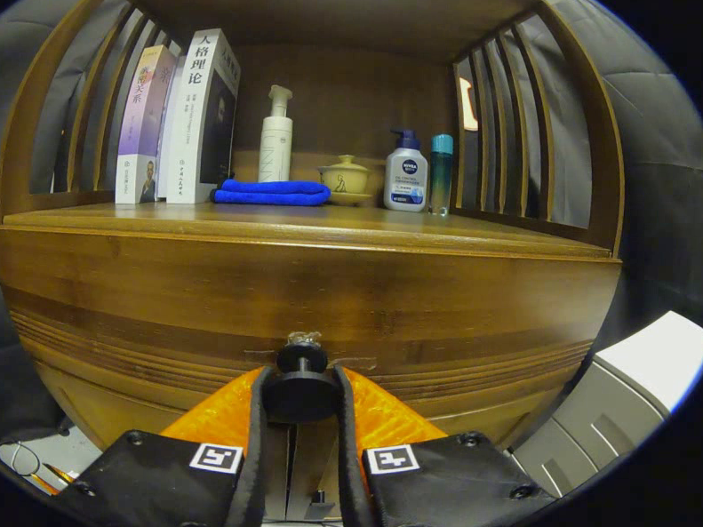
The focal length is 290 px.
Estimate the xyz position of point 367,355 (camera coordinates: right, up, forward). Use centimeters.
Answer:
(1.0, -6.0, 15.9)

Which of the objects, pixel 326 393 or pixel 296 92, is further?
pixel 296 92

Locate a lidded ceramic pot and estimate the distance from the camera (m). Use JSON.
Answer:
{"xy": [343, 179], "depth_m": 0.389}

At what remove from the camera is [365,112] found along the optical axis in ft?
1.485

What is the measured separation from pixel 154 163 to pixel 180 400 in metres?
0.302

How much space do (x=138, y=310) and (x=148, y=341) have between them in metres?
0.024

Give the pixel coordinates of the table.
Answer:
(303,224)

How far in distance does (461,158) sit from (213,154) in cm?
41.2

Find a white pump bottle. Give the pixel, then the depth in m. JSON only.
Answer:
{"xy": [275, 138], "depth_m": 0.349}

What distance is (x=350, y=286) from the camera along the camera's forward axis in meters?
0.147

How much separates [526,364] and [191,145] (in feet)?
1.284

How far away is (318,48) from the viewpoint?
400mm

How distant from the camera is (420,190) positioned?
1.344 ft

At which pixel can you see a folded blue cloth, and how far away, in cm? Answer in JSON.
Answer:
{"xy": [271, 191], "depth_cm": 31.6}

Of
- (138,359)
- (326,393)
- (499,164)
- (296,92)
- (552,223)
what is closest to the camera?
(326,393)

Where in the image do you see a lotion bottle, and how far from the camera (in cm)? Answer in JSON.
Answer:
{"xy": [406, 173], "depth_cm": 39.8}

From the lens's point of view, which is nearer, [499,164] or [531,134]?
[531,134]

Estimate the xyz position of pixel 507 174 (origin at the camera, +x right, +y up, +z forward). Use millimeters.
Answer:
(227, 140, 356)

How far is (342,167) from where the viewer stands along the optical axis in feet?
1.252

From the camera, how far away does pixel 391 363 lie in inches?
6.38

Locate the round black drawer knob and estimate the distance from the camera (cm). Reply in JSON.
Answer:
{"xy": [303, 387], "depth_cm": 11.6}

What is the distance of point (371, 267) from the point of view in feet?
0.477

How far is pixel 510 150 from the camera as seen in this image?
337 millimetres
